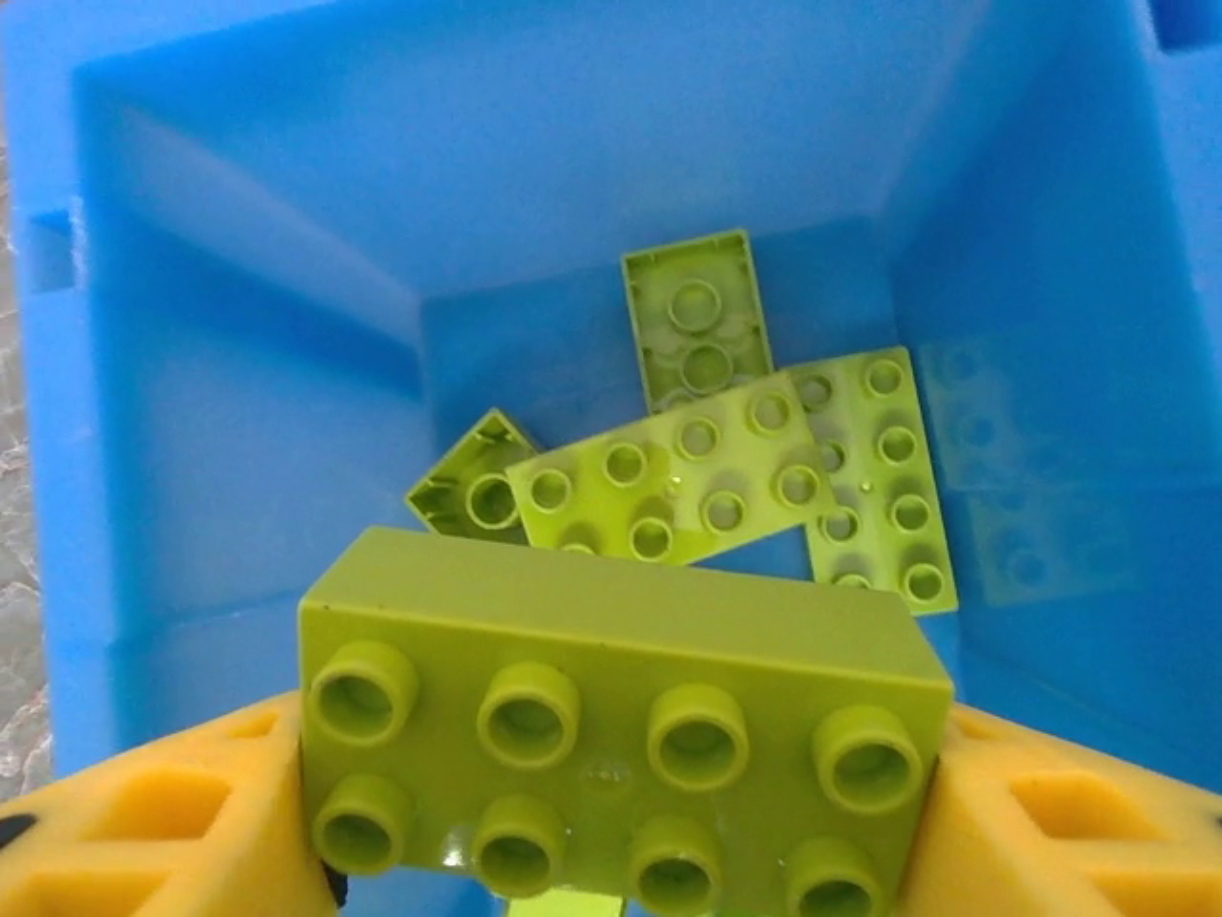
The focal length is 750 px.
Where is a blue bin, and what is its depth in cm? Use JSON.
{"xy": [325, 230], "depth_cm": 15.1}
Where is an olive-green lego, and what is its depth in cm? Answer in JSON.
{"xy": [684, 740], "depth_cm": 7.1}
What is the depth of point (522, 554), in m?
0.082
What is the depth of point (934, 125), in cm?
13.8
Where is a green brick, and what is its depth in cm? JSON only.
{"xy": [718, 472], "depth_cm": 15.6}
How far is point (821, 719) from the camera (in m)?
0.070
